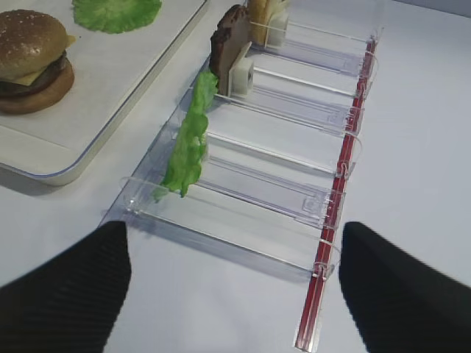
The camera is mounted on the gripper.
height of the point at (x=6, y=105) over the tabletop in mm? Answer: Its height is 17 mm.
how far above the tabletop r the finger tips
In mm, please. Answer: I'd estimate 168 mm.
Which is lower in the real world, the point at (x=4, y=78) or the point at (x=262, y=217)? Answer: It's the point at (x=262, y=217).
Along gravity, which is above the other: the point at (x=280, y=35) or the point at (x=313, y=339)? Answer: It's the point at (x=280, y=35).
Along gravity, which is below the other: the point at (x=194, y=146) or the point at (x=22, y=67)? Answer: It's the point at (x=22, y=67).
